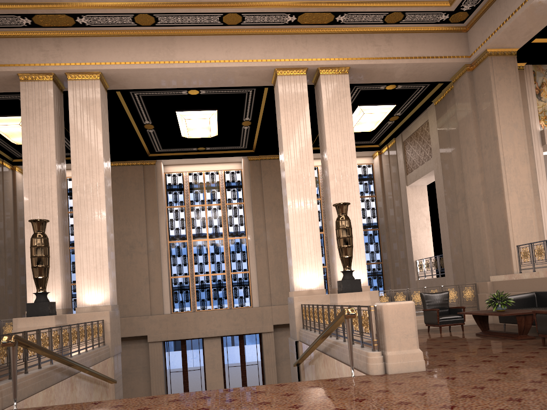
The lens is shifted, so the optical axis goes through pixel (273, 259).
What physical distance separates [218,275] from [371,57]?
965 centimetres

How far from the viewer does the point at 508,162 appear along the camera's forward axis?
10.8 metres

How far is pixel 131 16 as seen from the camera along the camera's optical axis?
1014cm

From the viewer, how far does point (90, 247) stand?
10297 mm

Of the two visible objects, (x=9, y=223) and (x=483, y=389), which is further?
(x=9, y=223)

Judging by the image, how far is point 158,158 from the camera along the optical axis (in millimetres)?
17222

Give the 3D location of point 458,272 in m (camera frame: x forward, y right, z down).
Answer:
(13.03, 5.13, 0.38)

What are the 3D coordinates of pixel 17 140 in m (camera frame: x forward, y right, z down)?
(14.26, -7.75, -3.59)

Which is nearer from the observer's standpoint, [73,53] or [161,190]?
[73,53]

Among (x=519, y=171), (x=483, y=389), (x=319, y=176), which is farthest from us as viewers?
(x=319, y=176)

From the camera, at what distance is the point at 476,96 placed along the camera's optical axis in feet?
37.9

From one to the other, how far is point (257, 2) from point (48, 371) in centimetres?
840

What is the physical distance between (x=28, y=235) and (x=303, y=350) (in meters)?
6.40

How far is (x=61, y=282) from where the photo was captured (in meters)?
10.2

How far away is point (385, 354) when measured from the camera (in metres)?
5.45

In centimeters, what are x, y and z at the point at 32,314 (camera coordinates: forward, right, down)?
(865, -443, 102)

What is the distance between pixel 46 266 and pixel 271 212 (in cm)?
989

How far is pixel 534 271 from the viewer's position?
32.3 feet

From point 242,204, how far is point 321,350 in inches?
432

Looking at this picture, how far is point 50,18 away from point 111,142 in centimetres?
539

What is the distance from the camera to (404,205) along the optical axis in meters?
16.5

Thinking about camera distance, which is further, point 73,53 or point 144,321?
point 144,321

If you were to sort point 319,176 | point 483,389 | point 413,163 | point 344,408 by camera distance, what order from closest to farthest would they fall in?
1. point 344,408
2. point 483,389
3. point 413,163
4. point 319,176
